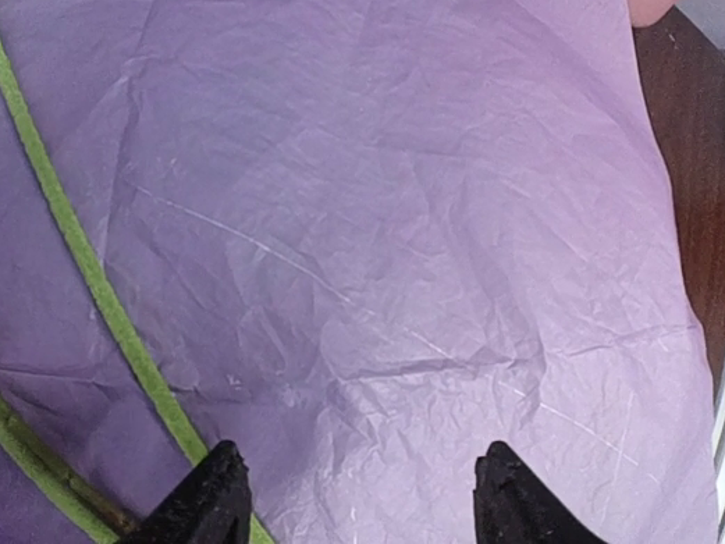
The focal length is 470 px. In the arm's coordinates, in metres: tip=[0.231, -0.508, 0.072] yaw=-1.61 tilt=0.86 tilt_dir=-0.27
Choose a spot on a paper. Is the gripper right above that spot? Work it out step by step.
Paper: at (349, 139)
Going straight down, the gripper lands at: (320, 449)
Offset right in the image ≈ 0.007 m
Offset up in the image ≈ 0.115 m
Image right, in the arm's axes = (cos(yaw), sin(yaw)) = (cos(-1.61), sin(-1.61)) = (-0.039, -0.999)
Image up, in the arm's axes = (-sin(yaw), cos(yaw)) = (0.999, -0.039)
Move = offset right * image right + offset up * image up = 0.007 * (-0.039, -0.999) + 0.115 * (0.999, -0.039) = (0.115, -0.011) m
Target = tip + move = (0.231, -0.508) + (0.115, -0.011) = (0.346, -0.519) m
Distance to move = sqrt(0.115^2 + (-0.011)^2) = 0.116 m
Lined up (within 0.02 m)? 0.116 >= 0.02, so no
